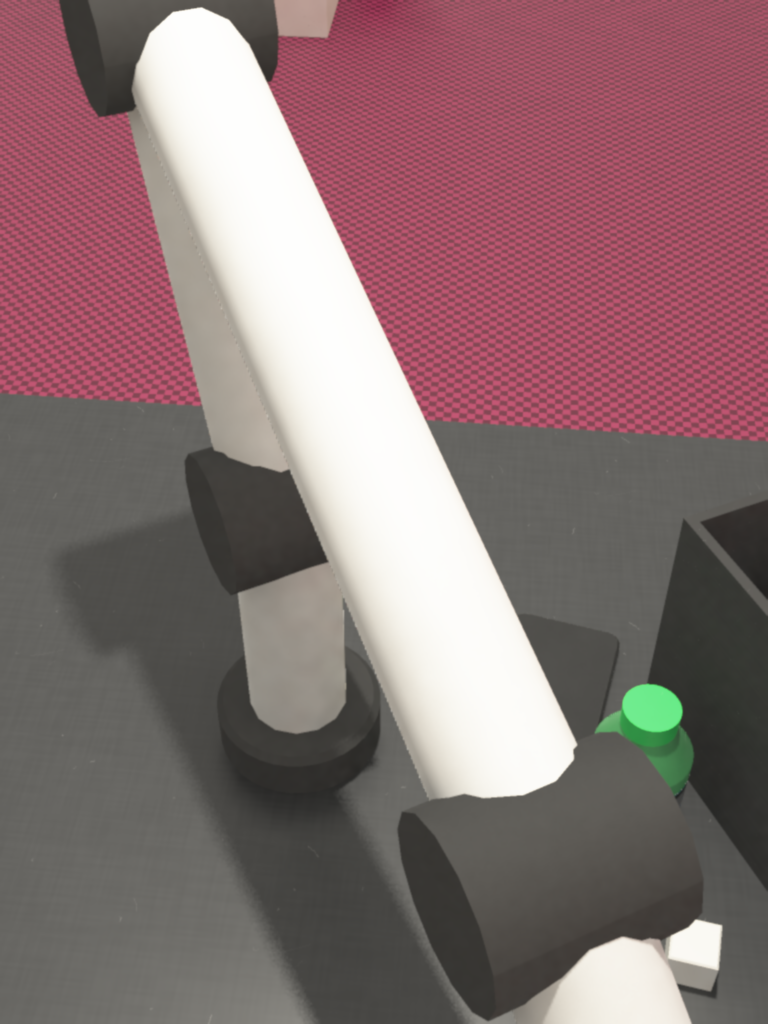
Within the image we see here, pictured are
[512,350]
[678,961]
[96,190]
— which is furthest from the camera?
[96,190]

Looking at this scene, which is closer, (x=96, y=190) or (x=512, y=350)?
(x=512, y=350)

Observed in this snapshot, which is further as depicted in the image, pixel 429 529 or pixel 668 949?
pixel 668 949

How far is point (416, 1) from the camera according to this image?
11.764 feet

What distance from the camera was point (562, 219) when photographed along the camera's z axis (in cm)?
279.0

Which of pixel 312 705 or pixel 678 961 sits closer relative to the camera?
pixel 678 961

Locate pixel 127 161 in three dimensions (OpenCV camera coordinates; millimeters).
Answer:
(-579, -792, 2967)

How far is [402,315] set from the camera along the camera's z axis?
2543mm

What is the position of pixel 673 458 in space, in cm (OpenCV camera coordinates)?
(21.7, -4.0, 98.5)

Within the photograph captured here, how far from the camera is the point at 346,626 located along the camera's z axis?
0.866 metres

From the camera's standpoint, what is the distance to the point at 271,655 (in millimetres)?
716

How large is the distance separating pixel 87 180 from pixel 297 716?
2.397m

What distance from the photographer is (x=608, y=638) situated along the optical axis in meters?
0.848

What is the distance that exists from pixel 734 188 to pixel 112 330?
1387 mm

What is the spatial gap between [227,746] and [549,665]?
0.686 feet

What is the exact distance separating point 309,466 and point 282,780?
314 millimetres

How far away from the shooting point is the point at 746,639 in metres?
0.672

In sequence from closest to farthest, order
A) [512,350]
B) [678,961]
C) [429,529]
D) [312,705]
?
1. [429,529]
2. [678,961]
3. [312,705]
4. [512,350]

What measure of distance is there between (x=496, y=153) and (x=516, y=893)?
2.744 metres

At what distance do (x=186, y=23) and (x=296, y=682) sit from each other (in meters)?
0.348

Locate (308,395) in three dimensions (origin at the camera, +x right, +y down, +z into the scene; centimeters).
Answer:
(-2.9, -4.5, 50.3)

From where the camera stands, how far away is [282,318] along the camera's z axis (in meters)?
0.514

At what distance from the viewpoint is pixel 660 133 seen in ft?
10.030
